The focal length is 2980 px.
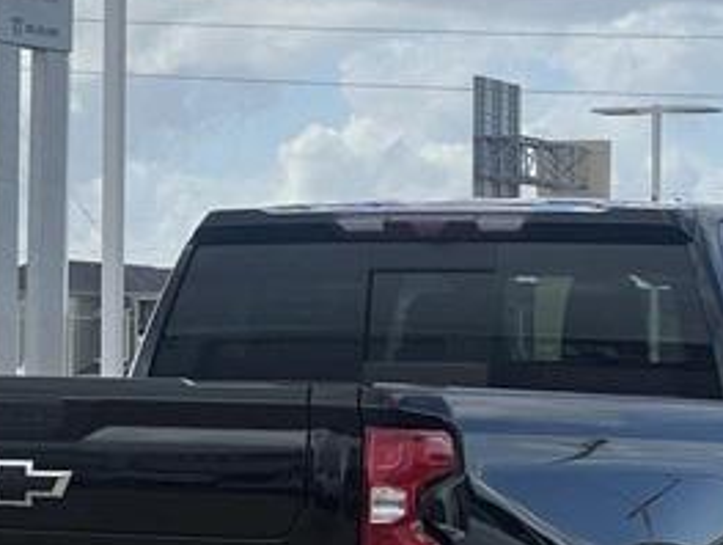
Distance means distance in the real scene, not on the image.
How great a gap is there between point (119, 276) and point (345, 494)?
37.3 feet

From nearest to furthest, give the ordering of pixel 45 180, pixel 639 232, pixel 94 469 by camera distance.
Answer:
pixel 94 469
pixel 639 232
pixel 45 180

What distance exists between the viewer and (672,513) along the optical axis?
277 inches

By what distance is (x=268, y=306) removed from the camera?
332 inches

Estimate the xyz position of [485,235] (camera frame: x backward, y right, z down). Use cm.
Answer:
(-816, 34, -10)

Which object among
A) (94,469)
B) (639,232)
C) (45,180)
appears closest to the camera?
(94,469)

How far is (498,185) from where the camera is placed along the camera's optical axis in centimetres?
3950

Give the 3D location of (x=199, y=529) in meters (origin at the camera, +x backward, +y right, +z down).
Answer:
(-6.37, -0.35, 0.55)

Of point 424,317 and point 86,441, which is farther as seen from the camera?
point 424,317

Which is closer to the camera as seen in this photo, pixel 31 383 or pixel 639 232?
pixel 31 383

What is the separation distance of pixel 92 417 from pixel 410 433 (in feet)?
2.39

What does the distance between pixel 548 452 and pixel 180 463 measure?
2.80 feet

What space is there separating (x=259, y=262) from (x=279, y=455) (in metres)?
2.19

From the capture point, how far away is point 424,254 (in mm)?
8227

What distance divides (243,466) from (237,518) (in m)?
0.11

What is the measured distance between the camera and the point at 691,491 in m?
7.15

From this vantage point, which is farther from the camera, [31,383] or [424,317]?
[424,317]

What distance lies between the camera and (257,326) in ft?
27.7

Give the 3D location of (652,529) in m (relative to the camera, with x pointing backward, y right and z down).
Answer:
(-6.94, 0.68, 0.60)

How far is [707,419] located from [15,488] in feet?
5.95

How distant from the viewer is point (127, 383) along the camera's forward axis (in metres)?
6.53

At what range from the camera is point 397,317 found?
8.24 m

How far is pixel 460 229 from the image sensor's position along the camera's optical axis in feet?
26.8
